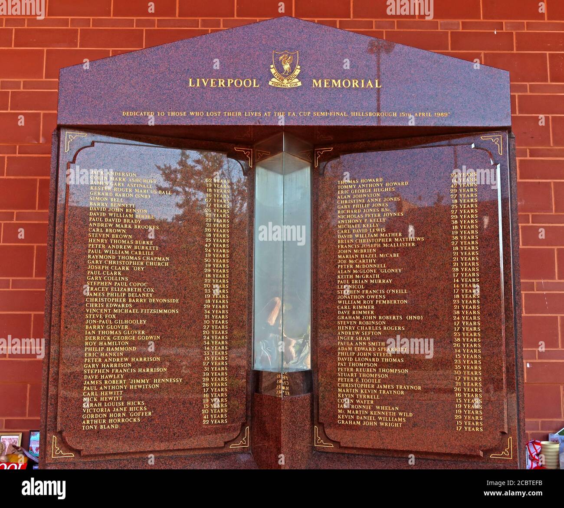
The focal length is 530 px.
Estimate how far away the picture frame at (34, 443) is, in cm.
403.9
